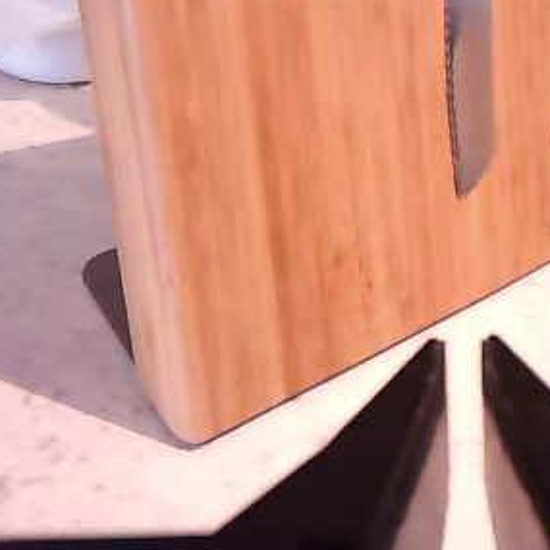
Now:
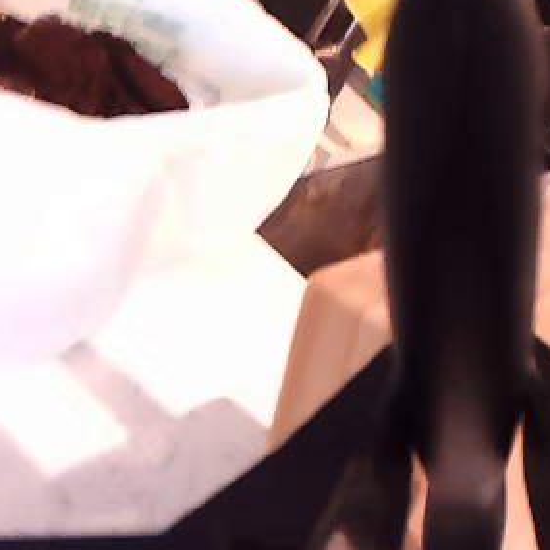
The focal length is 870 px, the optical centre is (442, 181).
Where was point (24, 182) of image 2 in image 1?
out of view
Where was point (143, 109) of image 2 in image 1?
out of view
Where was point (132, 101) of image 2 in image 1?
out of view
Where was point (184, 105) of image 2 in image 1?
out of view
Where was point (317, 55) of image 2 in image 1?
out of view
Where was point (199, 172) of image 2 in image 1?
out of view
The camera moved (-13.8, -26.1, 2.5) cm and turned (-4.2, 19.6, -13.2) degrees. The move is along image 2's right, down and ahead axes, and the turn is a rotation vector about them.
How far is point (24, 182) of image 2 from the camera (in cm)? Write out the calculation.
Match in image 1: out of view, so can't triangulate
Depth ≈ 30.6 cm
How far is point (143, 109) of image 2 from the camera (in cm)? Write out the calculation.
Match in image 1: out of view, so can't triangulate
Depth ≈ 42.7 cm
